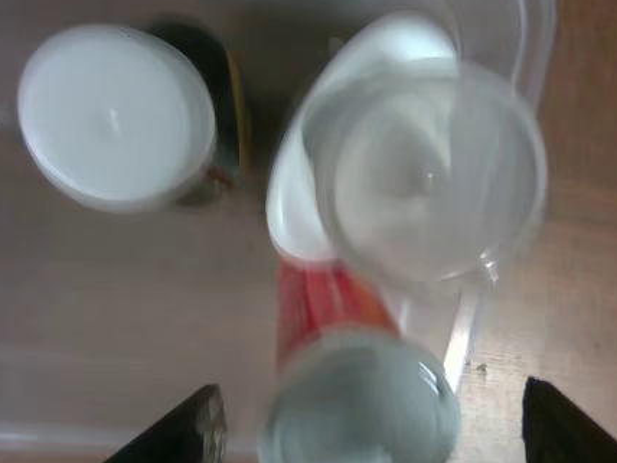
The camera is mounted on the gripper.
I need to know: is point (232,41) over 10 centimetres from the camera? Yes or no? Yes
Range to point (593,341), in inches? The depth is 9.2 inches.
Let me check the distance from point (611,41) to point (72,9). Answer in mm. Best guess: 223 millimetres.
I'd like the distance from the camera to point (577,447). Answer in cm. The camera is 6.7 centimetres from point (577,447).
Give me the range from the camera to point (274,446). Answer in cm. It's 8.1 centimetres away.
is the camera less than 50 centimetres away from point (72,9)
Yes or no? Yes
